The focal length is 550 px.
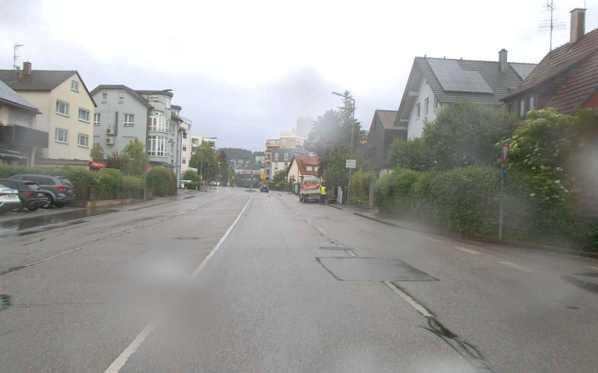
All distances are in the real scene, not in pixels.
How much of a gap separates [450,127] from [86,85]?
48.6 metres

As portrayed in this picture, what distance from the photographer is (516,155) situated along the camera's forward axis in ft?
60.0

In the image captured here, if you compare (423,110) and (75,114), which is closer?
(423,110)

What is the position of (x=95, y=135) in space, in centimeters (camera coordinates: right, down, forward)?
(-2596, -621, 6963)

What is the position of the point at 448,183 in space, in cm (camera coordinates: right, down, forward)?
(571, -10, 2093)

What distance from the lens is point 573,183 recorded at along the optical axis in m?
18.7

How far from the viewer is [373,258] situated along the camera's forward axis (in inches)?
483

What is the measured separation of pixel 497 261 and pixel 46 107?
5137 cm

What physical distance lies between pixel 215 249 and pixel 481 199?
35.1ft

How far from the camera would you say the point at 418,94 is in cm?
4400

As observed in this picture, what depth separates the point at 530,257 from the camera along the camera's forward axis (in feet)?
45.4

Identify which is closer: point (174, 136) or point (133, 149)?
point (133, 149)

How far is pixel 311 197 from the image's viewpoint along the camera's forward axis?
165 feet

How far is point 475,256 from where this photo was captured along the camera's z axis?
13.0m

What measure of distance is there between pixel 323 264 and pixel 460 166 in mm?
11449

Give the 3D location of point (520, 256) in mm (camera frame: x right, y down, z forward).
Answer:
(5325, 1605, 13176)

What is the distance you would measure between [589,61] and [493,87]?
13.3 meters

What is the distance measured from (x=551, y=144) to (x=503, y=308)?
13280 millimetres

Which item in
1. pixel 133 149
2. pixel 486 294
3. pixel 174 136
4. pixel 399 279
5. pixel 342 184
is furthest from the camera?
pixel 174 136

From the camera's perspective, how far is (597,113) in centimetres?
2193

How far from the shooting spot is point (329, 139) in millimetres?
70063

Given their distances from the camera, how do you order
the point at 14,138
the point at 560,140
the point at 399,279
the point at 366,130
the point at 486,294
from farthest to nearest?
1. the point at 366,130
2. the point at 14,138
3. the point at 560,140
4. the point at 399,279
5. the point at 486,294

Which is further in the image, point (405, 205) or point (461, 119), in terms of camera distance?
point (405, 205)
